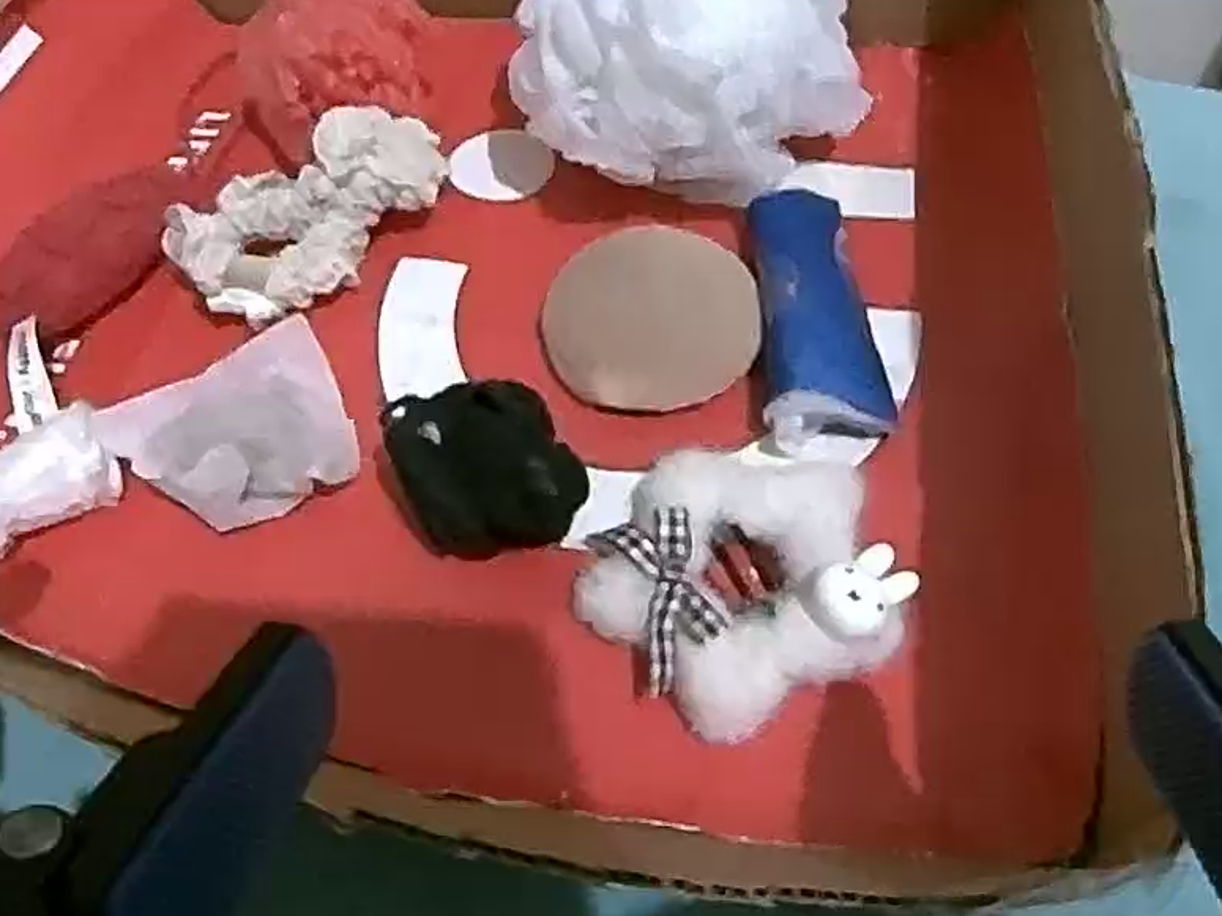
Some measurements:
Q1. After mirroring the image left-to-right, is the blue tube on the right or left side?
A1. Left.

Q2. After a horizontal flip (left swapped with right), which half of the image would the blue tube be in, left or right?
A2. Left.

